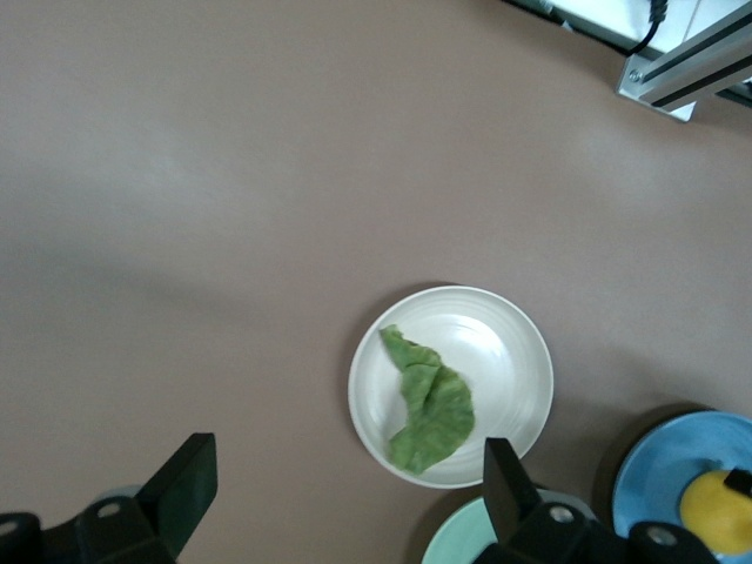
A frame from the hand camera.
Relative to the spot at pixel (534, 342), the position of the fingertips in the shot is lower.
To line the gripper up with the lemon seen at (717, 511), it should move 32.4 centimeters to the right and 16.9 centimeters down.
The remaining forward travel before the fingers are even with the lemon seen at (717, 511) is 24.3 centimeters.
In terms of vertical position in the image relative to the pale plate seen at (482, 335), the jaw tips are further down.
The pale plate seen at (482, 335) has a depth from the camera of 45.2 centimeters.
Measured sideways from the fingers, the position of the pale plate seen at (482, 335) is 11.1 centimeters to the right.
